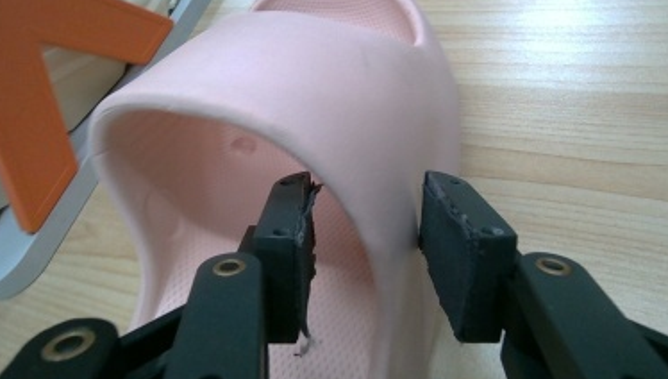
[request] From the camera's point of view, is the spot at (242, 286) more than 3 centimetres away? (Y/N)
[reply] Y
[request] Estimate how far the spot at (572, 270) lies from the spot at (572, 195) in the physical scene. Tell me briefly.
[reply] Around 8.5 centimetres, point to point.
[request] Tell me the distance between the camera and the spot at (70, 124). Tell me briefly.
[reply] Somewhere near 21.0 centimetres.
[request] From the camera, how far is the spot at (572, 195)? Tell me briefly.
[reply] Approximately 13.8 centimetres.
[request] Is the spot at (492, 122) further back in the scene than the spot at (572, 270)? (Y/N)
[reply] Y
